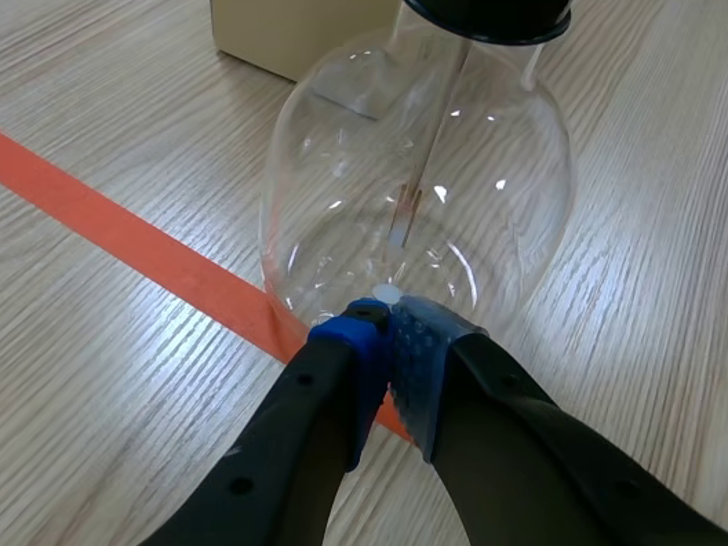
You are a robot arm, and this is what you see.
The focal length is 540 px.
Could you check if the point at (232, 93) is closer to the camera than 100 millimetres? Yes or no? no
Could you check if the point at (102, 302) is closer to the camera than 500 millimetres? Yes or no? yes
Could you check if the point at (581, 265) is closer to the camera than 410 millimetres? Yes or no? yes
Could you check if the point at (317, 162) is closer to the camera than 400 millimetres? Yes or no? yes
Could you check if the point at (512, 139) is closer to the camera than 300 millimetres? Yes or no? yes
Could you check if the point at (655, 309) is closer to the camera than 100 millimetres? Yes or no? no
